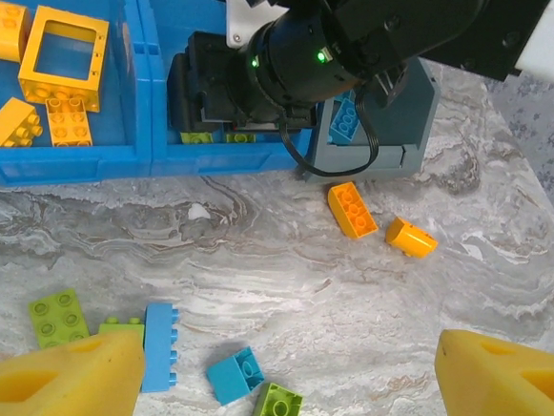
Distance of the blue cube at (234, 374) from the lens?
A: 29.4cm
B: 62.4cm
A

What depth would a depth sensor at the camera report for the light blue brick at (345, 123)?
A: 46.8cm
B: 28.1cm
A

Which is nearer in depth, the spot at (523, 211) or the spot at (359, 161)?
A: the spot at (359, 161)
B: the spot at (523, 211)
A

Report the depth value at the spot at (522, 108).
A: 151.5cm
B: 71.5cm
B

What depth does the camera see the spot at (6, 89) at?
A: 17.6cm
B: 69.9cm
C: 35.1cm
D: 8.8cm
C

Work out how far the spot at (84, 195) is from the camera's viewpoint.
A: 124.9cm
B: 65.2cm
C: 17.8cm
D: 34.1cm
D

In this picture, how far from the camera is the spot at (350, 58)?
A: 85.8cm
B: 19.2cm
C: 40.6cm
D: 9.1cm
B

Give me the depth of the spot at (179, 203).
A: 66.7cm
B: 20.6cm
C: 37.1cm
C

